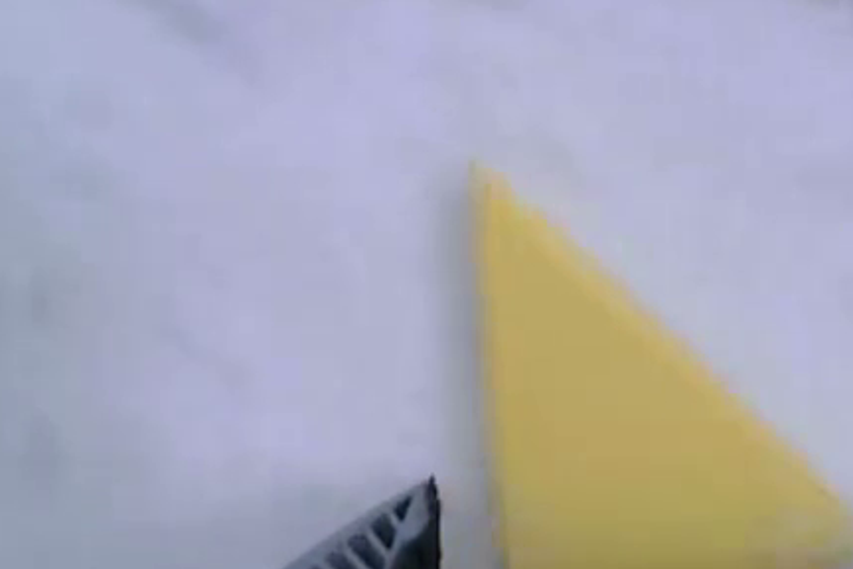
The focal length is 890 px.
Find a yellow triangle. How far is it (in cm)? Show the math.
Position in the image: (664, 524)
Opposite edges: (497, 490), (808, 470)
Apparent size = sqrt((808 - 497)^2 + (490 - 470)^2) = 312 px
Physical size: about 4.3 cm
Depth = focal length * physical size / apparent size = 890 * 4.3 / 312 = 12.3 cm
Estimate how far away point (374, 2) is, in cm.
10.5
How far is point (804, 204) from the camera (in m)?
0.11
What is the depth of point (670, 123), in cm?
10.8
